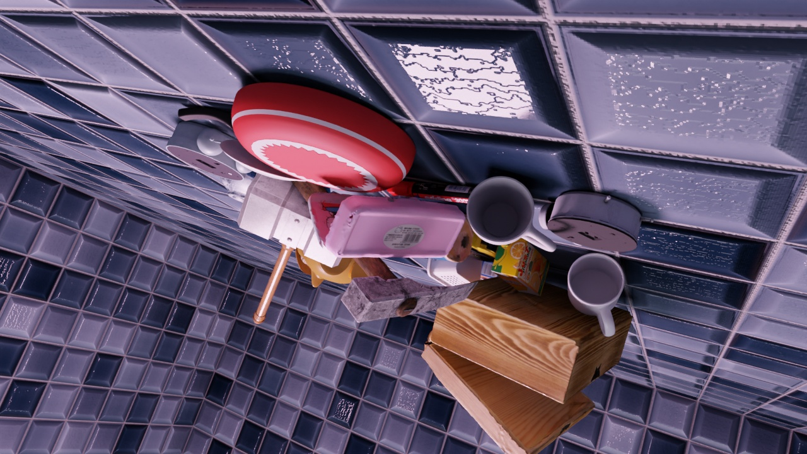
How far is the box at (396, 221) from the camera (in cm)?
72.9
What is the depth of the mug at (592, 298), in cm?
82.4
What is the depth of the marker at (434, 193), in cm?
74.0
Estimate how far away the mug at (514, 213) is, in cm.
65.4
